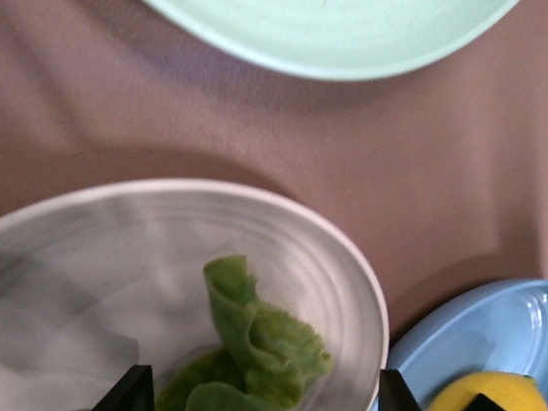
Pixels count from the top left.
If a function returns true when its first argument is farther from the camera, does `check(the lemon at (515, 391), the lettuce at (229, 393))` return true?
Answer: yes
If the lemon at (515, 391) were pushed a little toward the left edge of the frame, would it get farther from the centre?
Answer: no
